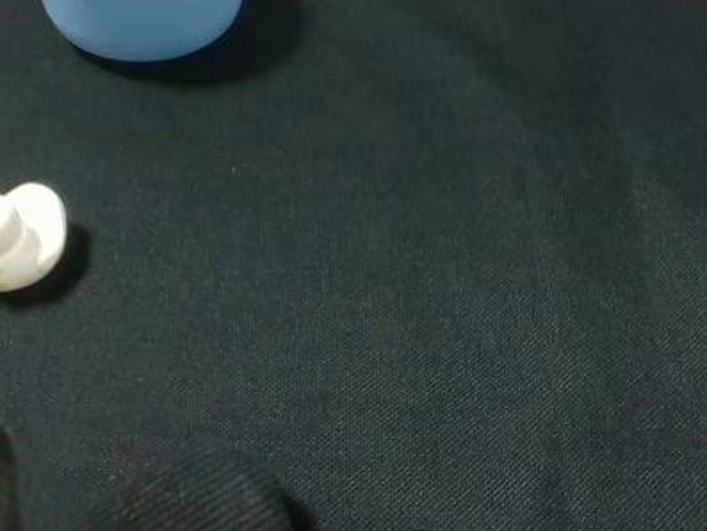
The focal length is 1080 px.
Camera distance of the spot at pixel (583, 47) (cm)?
Estimated at 59.5 centimetres.

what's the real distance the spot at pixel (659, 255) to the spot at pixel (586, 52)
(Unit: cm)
They're about 14.9 centimetres apart.

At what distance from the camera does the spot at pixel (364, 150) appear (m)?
About 0.538 metres from the camera.

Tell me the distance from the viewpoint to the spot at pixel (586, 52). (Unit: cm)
Depth: 59.1 centimetres.

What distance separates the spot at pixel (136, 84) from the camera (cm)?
About 56.6 centimetres.

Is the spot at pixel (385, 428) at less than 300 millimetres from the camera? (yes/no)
No.

